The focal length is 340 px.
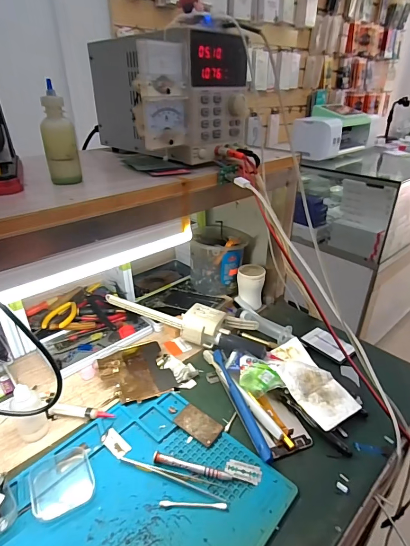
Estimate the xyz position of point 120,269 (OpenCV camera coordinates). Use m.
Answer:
(-0.164, -0.006, 0.664)

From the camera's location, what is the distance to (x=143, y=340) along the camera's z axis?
2.005 ft

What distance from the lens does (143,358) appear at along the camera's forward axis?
55.0cm

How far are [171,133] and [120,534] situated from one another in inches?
17.66

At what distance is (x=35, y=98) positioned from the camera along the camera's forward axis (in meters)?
1.212

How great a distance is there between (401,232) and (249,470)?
108.4 cm

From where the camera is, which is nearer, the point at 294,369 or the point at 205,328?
the point at 294,369

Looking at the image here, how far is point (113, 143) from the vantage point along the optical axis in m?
0.603

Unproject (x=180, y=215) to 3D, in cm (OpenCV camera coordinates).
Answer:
(-3.2, -7.5, 43.9)

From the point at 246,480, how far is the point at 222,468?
0.030m

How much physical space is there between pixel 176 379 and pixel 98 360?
133 mm

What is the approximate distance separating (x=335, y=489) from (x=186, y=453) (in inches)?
6.85

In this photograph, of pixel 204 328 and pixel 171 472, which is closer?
pixel 171 472

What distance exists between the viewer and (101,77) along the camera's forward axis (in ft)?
1.843

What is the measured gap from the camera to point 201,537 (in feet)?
1.118

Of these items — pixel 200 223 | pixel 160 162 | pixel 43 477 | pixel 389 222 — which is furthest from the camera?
pixel 389 222

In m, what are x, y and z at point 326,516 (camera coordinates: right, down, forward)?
(0.128, 0.256, 0.357)

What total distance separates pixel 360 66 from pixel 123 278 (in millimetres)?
2523

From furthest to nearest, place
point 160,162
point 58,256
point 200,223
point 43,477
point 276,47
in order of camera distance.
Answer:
point 276,47 → point 200,223 → point 160,162 → point 43,477 → point 58,256

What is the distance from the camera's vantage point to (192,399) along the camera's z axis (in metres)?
0.493

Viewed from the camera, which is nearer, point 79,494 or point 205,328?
point 79,494

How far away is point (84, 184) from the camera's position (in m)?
0.420

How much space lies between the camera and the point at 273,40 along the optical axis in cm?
179.4
